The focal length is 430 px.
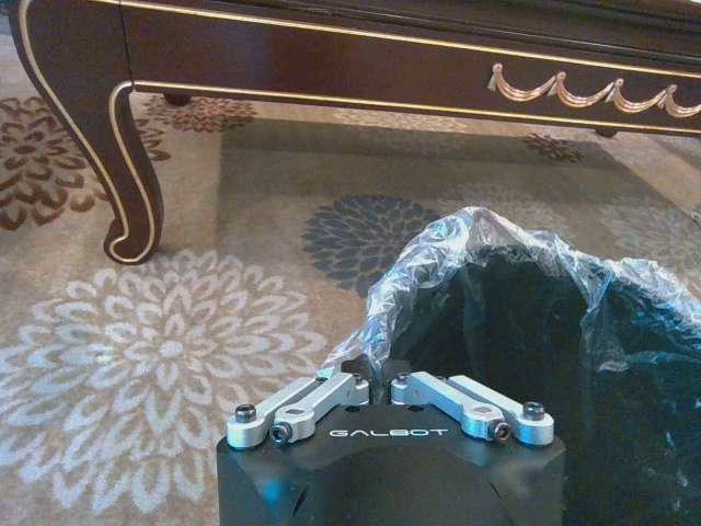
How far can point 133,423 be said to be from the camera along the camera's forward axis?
0.546 meters

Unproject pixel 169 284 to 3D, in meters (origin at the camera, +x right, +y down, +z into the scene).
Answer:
(-0.311, 0.026, 0.730)

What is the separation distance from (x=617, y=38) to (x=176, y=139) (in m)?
0.963

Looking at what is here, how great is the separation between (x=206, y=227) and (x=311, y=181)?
0.990 feet

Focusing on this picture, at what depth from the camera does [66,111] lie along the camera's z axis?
1.863ft

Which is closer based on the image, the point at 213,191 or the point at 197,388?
the point at 197,388

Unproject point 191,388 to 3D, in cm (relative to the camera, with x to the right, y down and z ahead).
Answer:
(-22.4, 16.5, 59.5)

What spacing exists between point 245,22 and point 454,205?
0.674 metres

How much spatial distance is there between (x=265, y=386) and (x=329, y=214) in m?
0.454

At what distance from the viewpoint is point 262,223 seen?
0.900 meters

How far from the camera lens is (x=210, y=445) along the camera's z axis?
1.767ft

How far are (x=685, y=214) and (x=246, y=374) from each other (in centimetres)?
131.9

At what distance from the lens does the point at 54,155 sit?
37.77 inches

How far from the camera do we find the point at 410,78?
2.057 ft

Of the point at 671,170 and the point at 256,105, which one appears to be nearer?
the point at 256,105

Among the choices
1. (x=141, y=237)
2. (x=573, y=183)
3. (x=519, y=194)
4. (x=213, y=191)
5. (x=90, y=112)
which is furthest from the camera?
(x=573, y=183)

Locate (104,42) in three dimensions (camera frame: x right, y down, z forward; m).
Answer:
(-0.303, -0.277, 0.523)

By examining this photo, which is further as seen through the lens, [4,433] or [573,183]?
[573,183]

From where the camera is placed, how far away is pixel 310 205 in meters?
0.974

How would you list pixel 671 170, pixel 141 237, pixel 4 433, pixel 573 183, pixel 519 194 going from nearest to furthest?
pixel 4 433
pixel 141 237
pixel 519 194
pixel 573 183
pixel 671 170

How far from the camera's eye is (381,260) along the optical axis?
869 millimetres

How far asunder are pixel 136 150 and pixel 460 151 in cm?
96.2

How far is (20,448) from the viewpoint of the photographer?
1.645 feet
